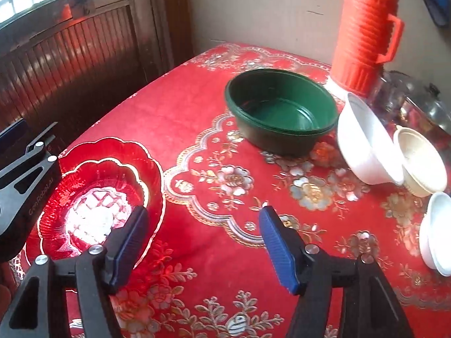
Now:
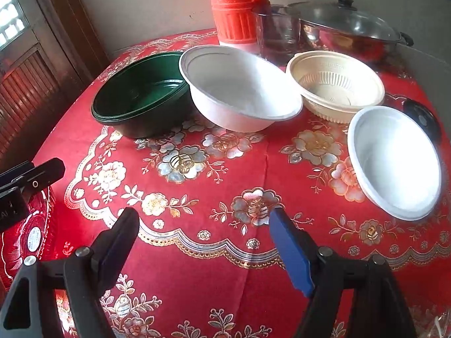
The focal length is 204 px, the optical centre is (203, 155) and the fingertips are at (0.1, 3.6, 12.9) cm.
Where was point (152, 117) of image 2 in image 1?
[296, 140]
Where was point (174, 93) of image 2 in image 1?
[327, 129]
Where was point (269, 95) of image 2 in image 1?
[382, 157]
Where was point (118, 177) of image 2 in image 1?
[244, 185]
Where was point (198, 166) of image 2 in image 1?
[326, 200]
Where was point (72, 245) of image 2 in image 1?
[169, 247]
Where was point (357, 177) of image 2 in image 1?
[420, 240]
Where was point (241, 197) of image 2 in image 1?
[355, 235]
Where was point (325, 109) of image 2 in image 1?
[413, 183]
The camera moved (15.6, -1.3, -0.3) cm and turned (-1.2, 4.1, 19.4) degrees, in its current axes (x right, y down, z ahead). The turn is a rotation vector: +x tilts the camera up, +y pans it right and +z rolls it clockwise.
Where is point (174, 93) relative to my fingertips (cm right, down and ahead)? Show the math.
Match in image 1: (327, 129)
Lens distortion: too large to triangulate
Depth ≈ 23.3 cm
Right of the camera ≈ -3.5 cm
Down from the camera ≈ -7.3 cm
From the fingertips = (right, down, depth) − fingertips = (-3.5, -7.3, 23.3) − (0.1, 3.6, 12.9) = (-3.6, -10.9, 10.4) cm
Is that point where the fingertips would close? no
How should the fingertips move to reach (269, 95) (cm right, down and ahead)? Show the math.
Match in image 1: (382, 157)
Lens distortion: too large to triangulate
Depth ≈ 26.1 cm
Right of the camera ≈ 9.0 cm
Down from the camera ≈ -8.2 cm
From the fingertips = (right, down, depth) − fingertips = (9.0, -8.2, 26.1) − (0.1, 3.6, 12.9) = (8.9, -11.8, 13.2) cm
Is that point where the fingertips would close? no
